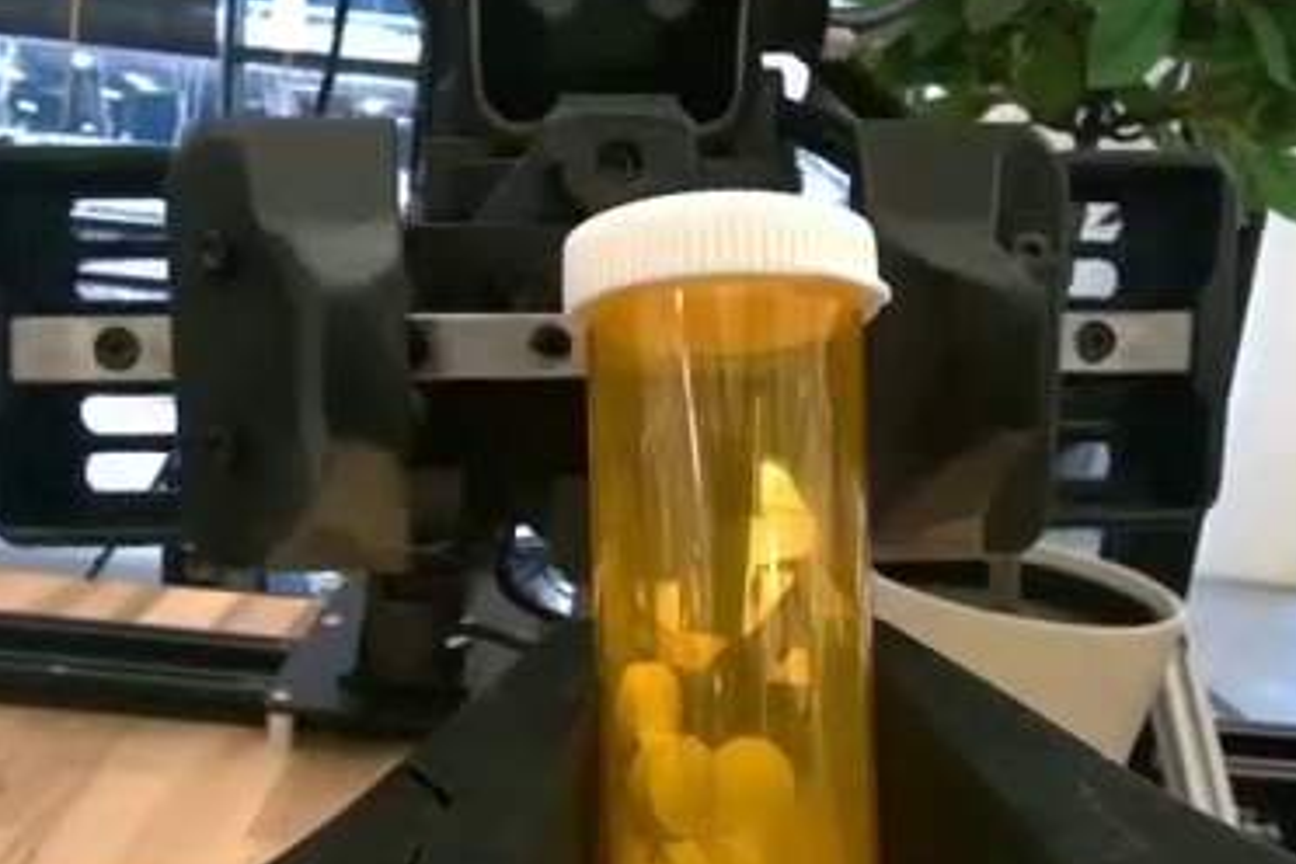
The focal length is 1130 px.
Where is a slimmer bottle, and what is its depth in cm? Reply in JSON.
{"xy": [719, 280], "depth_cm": 9.0}
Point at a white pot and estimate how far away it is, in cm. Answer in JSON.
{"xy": [1074, 670], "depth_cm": 39.2}
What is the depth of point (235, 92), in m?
4.152
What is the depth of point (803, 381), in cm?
9.0
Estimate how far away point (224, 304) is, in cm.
13.7
